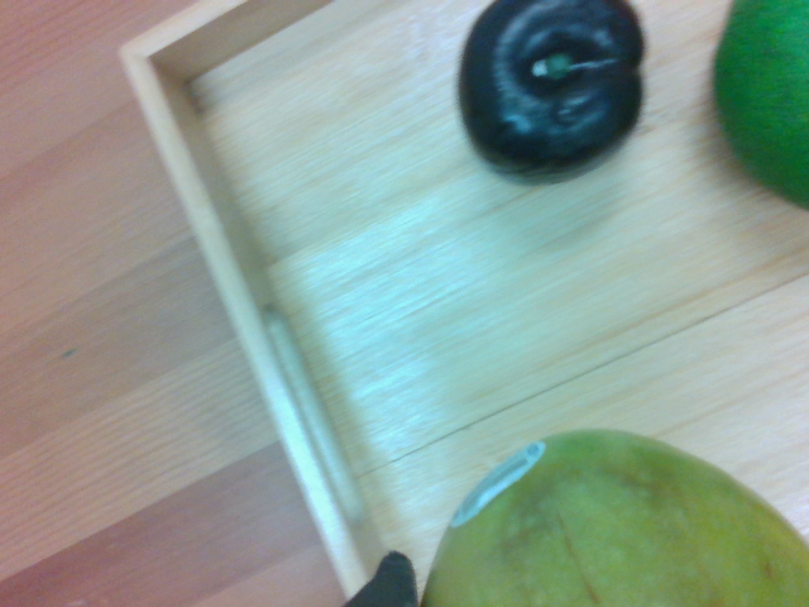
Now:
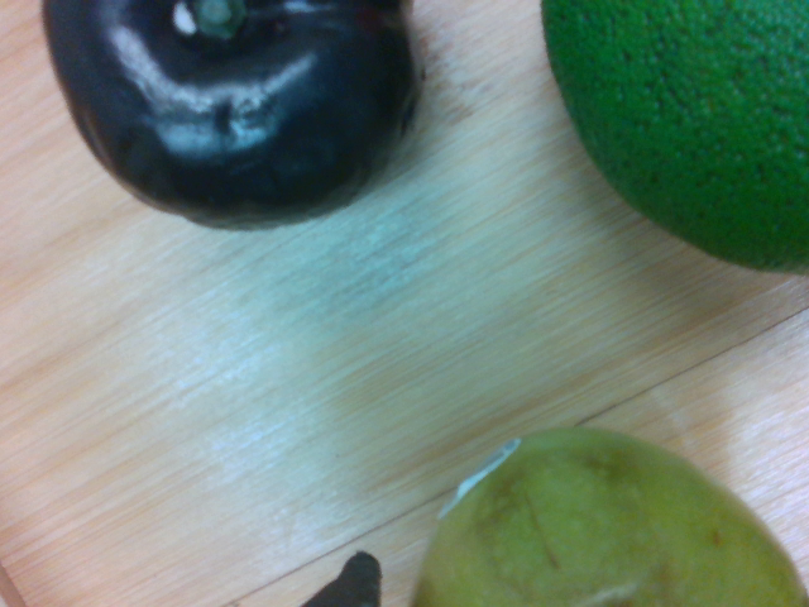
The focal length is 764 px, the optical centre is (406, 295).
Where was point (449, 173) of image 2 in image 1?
[633, 164]
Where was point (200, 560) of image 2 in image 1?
[459, 399]
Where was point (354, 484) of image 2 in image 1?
[560, 356]
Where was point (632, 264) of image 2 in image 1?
[748, 224]
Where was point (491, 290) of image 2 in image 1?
[655, 237]
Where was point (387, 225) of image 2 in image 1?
[591, 194]
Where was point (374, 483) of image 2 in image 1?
[573, 356]
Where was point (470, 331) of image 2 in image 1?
[641, 263]
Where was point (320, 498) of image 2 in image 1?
[538, 364]
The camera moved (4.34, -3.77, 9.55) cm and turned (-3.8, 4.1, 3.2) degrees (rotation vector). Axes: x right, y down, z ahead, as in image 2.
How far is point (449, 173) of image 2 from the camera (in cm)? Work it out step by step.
Match in image 1: (633, 164)
Lens distortion: small
With the camera's turn undone = (633, 164) rotated by (3.8, -4.1, -3.2) degrees = (568, 103)
Shift in x = 568 - 449 = 119 px
Pixels from centre = 568 - 406 = 162 px
Depth = (focal length × move right - pixels from centre × move ahead) / shift = (764 × 4.34 - 162 × 9.55) / 119 = (3315.76 - 1547.1) / 119 = 1768.66 / 119 = 14.9 cm
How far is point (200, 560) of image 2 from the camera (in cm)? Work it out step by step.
Match in image 1: (459, 399)
Lens distortion: small
With the camera's turn undone = (459, 399) rotated by (3.8, -4.1, -3.2) degrees = (408, 346)
Shift in y = 346 - 560 = -214 px
Pixels from centre = 346 - 295 = 51 px
Depth = (focal length × move down - pixels from centre × move ahead) / shift = (764 × (-3.77) - 51 × 9.55) / (-214) = (-2880.28 - 487.05) / (-214) = -3367.33 / (-214) = 15.7 cm
